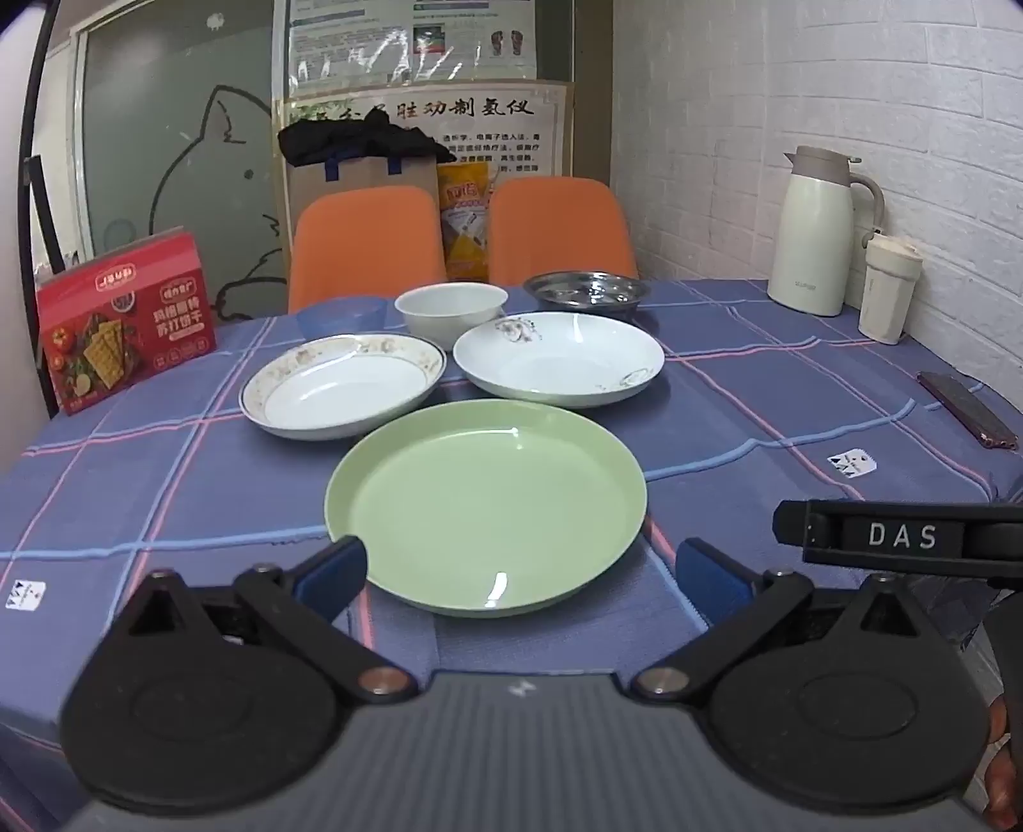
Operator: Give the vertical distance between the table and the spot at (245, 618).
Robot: 11.0 cm
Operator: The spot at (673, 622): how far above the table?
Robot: 0.0 cm
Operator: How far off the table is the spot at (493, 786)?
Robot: 12.6 cm
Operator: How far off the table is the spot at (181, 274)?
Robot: 10.5 cm
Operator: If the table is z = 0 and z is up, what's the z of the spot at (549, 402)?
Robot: 1.8 cm
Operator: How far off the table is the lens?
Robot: 18.1 cm
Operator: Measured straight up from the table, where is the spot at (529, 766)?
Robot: 12.5 cm
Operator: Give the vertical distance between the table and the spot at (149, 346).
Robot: 3.7 cm
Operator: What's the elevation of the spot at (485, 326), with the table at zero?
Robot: 2.6 cm
